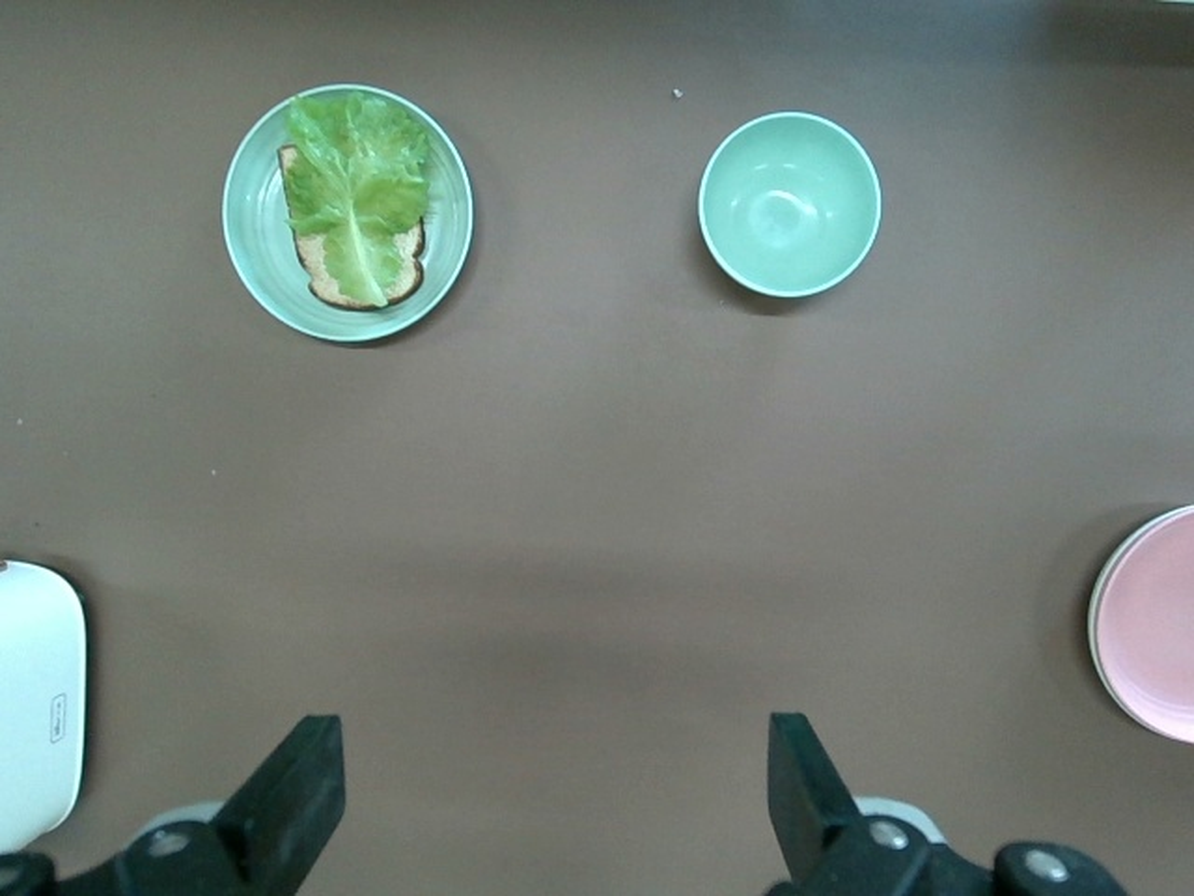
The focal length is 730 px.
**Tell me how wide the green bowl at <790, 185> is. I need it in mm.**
134 mm.

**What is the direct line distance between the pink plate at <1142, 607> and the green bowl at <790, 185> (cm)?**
44.1 cm.

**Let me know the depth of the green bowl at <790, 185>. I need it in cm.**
56.0 cm.

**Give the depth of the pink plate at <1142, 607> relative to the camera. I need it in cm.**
57.8 cm.

